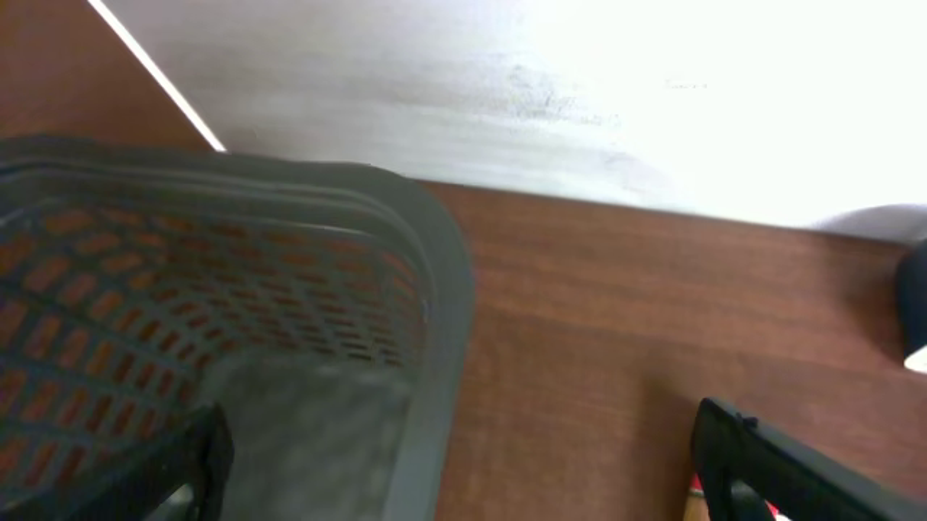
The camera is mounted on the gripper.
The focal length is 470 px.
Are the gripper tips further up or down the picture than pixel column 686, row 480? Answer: up
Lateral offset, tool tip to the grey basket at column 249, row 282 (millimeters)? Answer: left: 150 mm
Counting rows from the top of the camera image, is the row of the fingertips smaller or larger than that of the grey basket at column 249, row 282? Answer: larger
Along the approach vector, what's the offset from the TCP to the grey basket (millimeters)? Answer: approx. 216 mm
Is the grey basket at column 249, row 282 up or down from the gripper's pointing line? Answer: down
